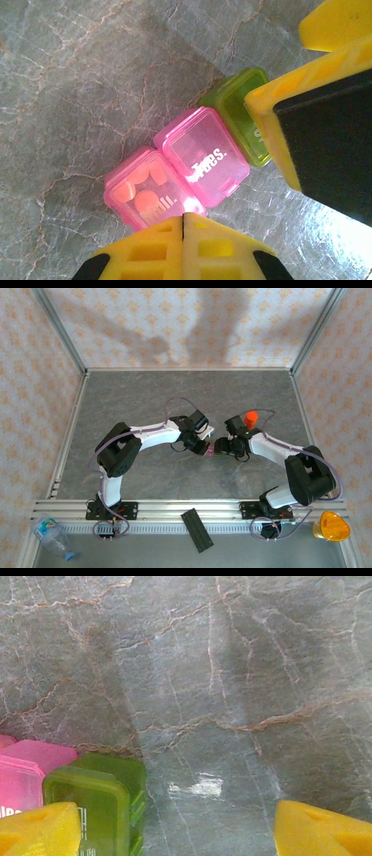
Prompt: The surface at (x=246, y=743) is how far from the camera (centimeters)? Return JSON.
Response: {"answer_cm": 9.9}

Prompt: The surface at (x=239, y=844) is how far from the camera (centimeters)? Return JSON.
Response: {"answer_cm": 10.9}

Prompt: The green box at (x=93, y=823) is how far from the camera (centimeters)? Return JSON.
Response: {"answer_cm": 9.3}

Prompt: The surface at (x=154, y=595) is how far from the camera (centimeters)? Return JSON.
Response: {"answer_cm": 9.4}

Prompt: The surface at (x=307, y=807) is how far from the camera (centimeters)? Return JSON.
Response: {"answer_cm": 8.7}

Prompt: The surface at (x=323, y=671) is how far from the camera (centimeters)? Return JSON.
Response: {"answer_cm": 8.8}

